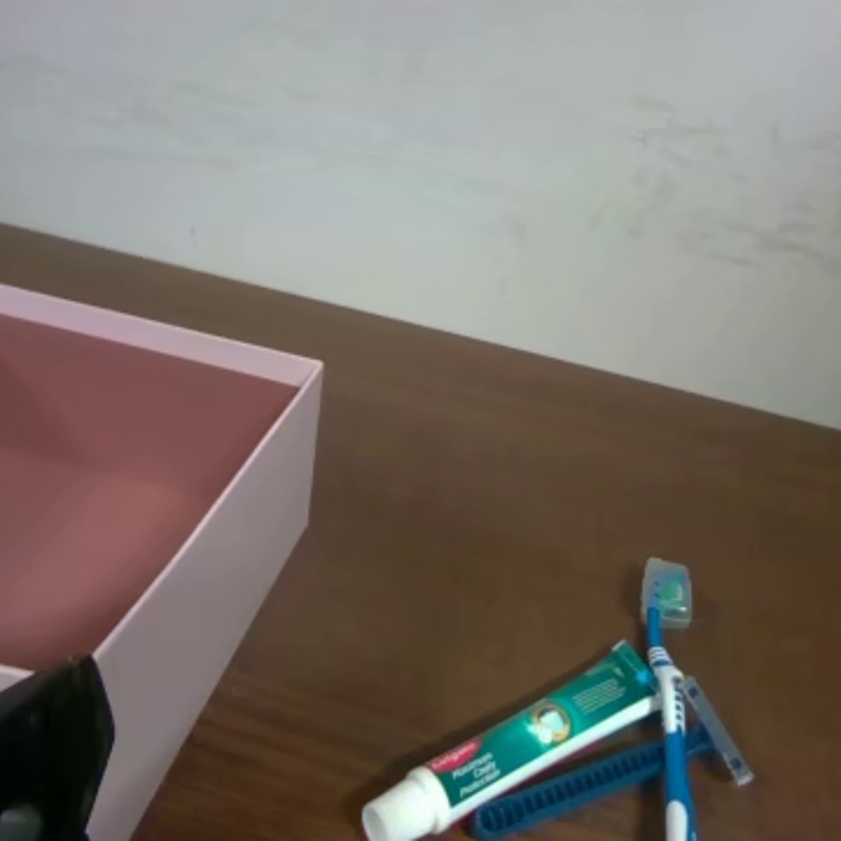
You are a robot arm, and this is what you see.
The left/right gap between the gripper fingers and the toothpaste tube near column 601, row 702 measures 5.1cm right.
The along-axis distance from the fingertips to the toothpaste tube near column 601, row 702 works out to 15.9cm.
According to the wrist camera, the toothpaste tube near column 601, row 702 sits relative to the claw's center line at 16.0cm down.
